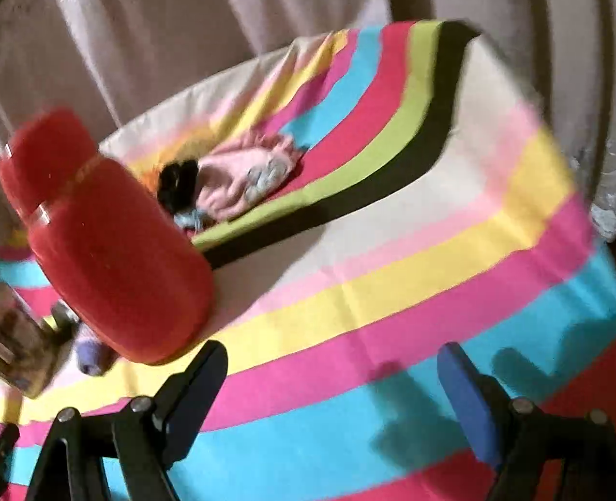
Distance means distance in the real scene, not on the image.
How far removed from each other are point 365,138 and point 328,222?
125 mm

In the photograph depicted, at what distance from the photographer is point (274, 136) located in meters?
0.375

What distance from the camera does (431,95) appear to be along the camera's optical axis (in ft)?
0.800

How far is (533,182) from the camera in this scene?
15.9 cm

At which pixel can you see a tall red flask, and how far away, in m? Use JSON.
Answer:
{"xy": [111, 250], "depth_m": 0.190}

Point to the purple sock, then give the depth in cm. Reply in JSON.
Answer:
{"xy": [89, 354], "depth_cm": 23.5}

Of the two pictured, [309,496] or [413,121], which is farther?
[413,121]

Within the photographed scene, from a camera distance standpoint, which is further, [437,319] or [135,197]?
[135,197]

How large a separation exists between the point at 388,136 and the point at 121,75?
1.454 feet

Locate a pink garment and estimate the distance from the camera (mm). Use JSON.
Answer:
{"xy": [242, 177], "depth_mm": 354}

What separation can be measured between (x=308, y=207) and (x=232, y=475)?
0.859 ft

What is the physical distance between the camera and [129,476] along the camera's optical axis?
1.71 inches

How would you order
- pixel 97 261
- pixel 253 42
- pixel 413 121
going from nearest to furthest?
pixel 97 261 < pixel 413 121 < pixel 253 42

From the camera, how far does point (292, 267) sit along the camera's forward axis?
10.27 inches

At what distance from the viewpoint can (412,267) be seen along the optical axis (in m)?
0.218

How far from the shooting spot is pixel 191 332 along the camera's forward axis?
0.233 meters

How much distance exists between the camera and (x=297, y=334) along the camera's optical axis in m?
0.210

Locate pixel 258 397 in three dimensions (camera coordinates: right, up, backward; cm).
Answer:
(-3.5, -9.8, -18.2)

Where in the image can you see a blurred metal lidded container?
[5, 337]

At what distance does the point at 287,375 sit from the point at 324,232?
140 millimetres

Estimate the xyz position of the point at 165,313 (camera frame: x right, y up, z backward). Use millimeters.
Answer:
(-117, -50, -219)
